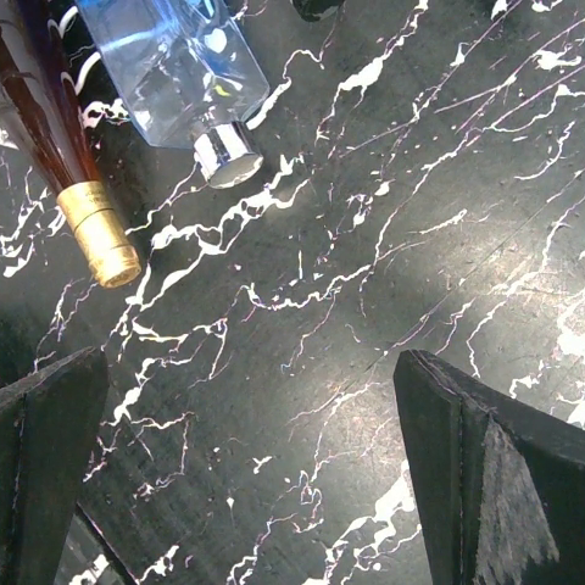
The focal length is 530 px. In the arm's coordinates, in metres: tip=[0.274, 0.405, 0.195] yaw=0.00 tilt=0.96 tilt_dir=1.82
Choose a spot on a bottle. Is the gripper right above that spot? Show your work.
Bottle: pixel (183, 70)
Going straight down, the gripper lands at: (364, 338)
Gap right in the image ≈ -0.077 m
Gap up in the image ≈ 0.141 m
Image right, in the arm's axes = (cos(yaw), sin(yaw)) = (cos(0.00), sin(0.00)) = (1.000, 0.000)
Image up, in the arm's axes = (-sin(yaw), cos(yaw)) = (0.000, 1.000)
Move = gap right · image right + gap up · image up = -0.077 · (1.000, 0.000) + 0.141 · (0.000, 1.000) = (-0.077, 0.141) m
New position = tip + move = (0.274, 0.405) + (-0.077, 0.141) = (0.197, 0.546) m
Length of the move = √((-0.077)² + 0.141²) = 0.161 m
Lined up (within 0.02 m)? 0.161 ≥ 0.02, so no
